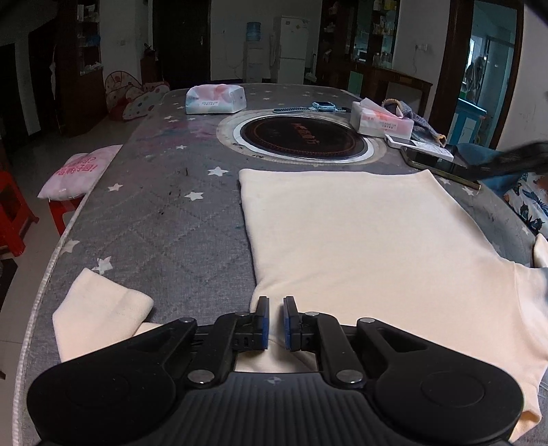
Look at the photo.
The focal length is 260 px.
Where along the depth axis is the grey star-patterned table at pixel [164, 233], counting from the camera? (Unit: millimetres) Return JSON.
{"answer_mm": 225}
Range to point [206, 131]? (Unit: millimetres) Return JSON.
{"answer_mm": 428}
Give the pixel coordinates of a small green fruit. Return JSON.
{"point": null}
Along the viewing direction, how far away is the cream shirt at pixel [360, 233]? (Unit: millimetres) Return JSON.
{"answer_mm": 232}
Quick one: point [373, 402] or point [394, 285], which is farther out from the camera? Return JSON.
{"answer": "point [394, 285]"}
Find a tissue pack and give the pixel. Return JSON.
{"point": [215, 100]}
